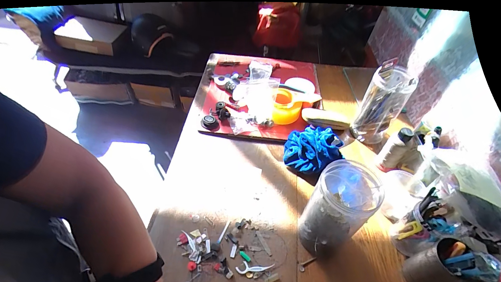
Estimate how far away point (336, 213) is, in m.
0.41
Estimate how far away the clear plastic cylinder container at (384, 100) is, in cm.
66.9
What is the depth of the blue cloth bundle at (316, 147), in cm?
63.4
